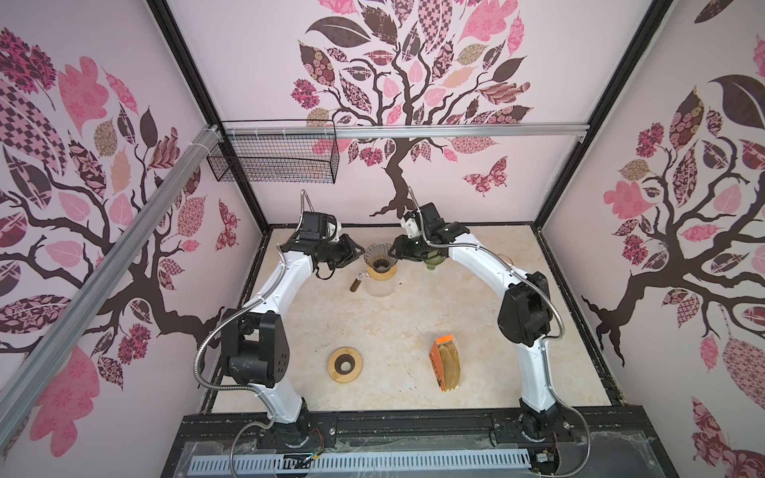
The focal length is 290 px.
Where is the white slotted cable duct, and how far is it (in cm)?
(516, 457), 72.1 cm
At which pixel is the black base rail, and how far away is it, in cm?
(367, 431), 76.2 cm
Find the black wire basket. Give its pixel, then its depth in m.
(299, 159), 0.812 m
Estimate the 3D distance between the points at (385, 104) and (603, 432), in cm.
109.8
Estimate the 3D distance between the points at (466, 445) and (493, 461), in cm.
6.8
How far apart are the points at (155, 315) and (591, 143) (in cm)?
135.8
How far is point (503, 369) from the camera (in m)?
0.86
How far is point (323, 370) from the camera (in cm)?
85.1
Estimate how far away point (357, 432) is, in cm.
76.2
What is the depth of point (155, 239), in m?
0.69
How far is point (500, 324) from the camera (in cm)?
60.2
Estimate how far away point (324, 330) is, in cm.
94.0
